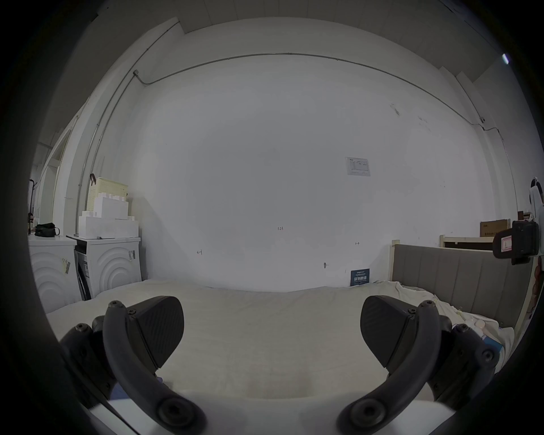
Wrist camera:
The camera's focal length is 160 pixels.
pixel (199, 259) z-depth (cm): 117.7
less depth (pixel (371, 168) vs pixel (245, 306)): pixel (245, 306)
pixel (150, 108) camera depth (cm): 135.3
